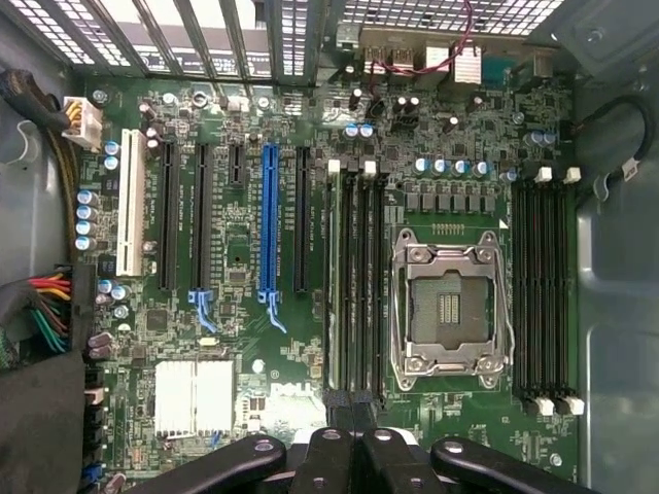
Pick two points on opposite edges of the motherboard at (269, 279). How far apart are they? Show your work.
True size ≈ 30.4 cm
Opposite edges: (99, 280), (574, 278)
Size in pixels = √((574 - 99)² + (280 - 278)²) = 475 px
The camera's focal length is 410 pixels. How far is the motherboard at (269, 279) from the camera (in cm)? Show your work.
Distance from the camera = focal length × true size / size in pixels = 410 × 30.4 / 475 = 26.2 cm
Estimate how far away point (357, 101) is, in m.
0.259
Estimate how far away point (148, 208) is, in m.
0.249
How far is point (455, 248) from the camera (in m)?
0.262
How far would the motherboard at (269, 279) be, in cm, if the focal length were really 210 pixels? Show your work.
Distance from the camera = focal length × true size / size in pixels = 210 × 30.4 / 475 = 13.4 cm
